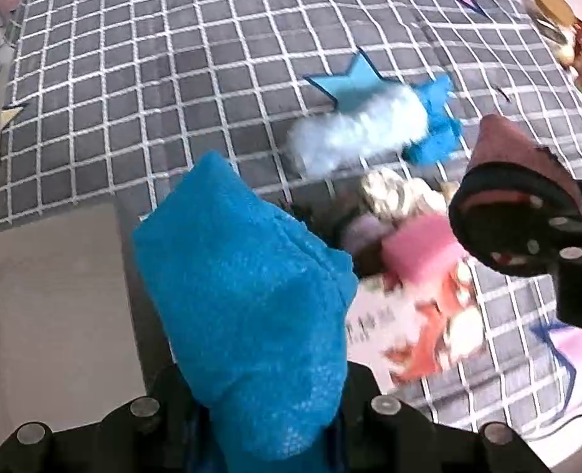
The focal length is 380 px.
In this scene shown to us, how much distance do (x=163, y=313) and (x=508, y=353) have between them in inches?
15.36

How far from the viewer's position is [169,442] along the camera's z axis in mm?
68

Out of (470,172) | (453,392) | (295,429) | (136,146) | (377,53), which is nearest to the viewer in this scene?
(295,429)

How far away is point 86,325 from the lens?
231mm

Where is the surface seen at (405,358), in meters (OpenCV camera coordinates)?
(0.090, 0.094, 0.278)

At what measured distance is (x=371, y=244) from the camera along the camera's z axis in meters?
0.31

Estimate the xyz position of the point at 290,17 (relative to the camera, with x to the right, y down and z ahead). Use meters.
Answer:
(0.004, -0.276, 0.426)

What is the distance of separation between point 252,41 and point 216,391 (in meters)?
0.43

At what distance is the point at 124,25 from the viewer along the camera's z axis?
1.332 feet

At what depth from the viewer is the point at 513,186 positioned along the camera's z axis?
12.8 centimetres

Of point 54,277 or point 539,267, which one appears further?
point 54,277

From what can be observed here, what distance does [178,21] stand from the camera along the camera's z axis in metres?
0.41

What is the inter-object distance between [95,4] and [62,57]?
0.10 metres

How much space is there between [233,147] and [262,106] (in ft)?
0.19

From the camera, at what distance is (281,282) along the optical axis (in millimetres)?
82

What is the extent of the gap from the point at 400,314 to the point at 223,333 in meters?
0.23

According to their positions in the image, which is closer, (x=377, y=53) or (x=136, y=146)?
(x=136, y=146)

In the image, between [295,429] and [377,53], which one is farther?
[377,53]

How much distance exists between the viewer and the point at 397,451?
64 millimetres

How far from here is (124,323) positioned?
23.1 centimetres

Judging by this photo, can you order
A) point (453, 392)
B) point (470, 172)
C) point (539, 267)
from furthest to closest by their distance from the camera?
point (453, 392) > point (470, 172) > point (539, 267)

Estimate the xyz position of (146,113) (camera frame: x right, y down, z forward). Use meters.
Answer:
(-0.156, -0.135, 0.379)

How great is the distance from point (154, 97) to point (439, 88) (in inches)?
11.94
